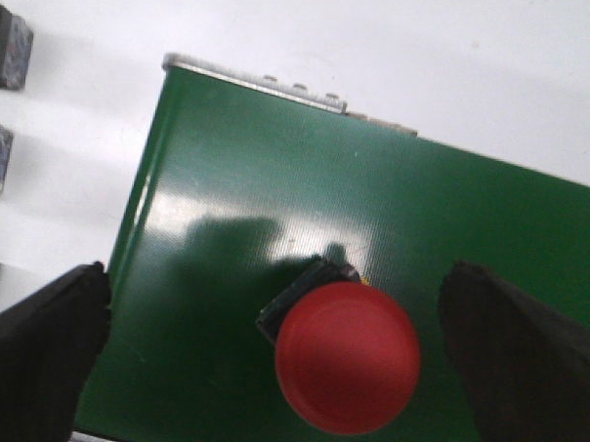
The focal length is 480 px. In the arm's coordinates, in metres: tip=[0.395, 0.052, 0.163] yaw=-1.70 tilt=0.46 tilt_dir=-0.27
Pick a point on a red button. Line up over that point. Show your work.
Red button: at (348, 353)
Going straight down, the gripper lands at: (257, 286)
Offset right in the image: about 0.020 m
Offset up in the image: about -0.009 m
Image right, in the arm's axes = (cos(yaw), sin(yaw)) = (cos(-1.70), sin(-1.70)) = (-0.129, -0.992)
Image up, in the arm's axes = (-sin(yaw), cos(yaw)) = (0.992, -0.129)
Move = offset right * image right + offset up * image up = 0.020 * (-0.129, -0.992) + (-0.009) * (0.992, -0.129) = (-0.012, -0.019) m
Target = tip + move = (0.395, 0.052) + (-0.012, -0.019) = (0.383, 0.033) m
Distance to move = sqrt((-0.012)^2 + (-0.019)^2) = 0.022 m
Lined up to begin with (within 0.02 m)? 0.022 >= 0.02, so no
